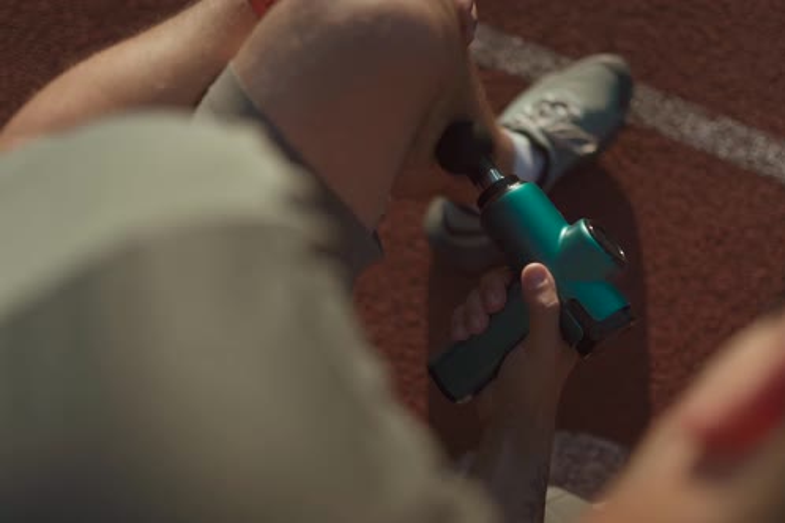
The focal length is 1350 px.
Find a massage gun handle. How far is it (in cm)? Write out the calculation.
Pixel: (481, 352)
Opposite edges: (443, 393), (525, 303)
Span in pixels = √((525 − 443)² + (393 − 303)²) = 122 px
Real span ≈ 10.3 cm
Distance = focal length × real span ÷ span in pixels = 1350 × 10.3 ÷ 122 = 114.0 cm
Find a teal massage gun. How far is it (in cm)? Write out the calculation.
Pixel: (520, 248)
Opposite edges: (473, 125), (584, 355)
Span in pixels = √((584 − 473)² + (355 − 125)²) = 255 px
Real span ≈ 21.0 cm
Distance = focal length × real span ÷ span in pixels = 1350 × 21.0 ÷ 255 = 111.2 cm
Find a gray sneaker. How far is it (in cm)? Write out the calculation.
Pixel: (550, 129)
Opposite edges: (440, 255), (621, 59)
Span in pixels = √((621 − 440)² + (255 − 59)²) = 267 px
Real span ≈ 26.9 cm
Distance = focal length × real span ÷ span in pixels = 1350 × 26.9 ÷ 267 = 136.0 cm
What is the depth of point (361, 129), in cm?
101.5
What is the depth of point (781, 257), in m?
1.37
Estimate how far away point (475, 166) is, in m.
1.12
